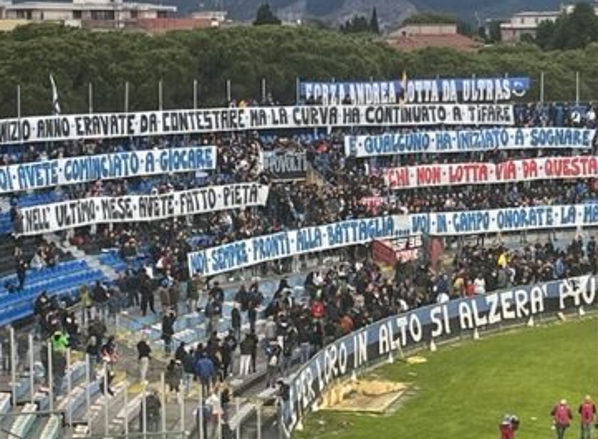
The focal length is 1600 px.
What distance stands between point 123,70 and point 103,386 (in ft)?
153

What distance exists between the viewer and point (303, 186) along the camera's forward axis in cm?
6019

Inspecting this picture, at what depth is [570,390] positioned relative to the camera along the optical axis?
42.1 m

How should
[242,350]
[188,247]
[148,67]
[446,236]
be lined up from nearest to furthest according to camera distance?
[242,350], [188,247], [446,236], [148,67]

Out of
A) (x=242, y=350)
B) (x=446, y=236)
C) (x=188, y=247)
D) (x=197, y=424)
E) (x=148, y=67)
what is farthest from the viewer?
(x=148, y=67)

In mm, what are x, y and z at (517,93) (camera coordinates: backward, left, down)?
(-75027, -10293, -5930)

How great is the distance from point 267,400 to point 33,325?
6.27 meters

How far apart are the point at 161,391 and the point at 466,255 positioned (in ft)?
100

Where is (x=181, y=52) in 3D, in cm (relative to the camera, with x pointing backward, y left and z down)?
(-7858, 573, -816)

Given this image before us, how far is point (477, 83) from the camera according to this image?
74.3 m

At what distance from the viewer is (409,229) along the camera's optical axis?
194ft

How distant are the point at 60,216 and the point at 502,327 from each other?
15.8m

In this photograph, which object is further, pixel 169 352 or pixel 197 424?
pixel 169 352

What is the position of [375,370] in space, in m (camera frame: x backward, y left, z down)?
(-45.54, -2.18, 4.32)

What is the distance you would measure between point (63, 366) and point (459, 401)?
47.1 ft

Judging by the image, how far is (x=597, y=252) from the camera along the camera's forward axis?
60143 millimetres

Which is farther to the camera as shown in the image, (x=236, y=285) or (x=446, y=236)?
(x=446, y=236)

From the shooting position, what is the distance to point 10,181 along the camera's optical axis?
46.7 metres

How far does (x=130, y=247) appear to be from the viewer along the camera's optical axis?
1862 inches

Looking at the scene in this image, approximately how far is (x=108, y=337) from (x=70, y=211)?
34.2ft

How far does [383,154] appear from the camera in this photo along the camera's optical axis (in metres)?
64.8

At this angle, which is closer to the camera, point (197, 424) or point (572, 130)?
point (197, 424)

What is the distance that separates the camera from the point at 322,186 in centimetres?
6122
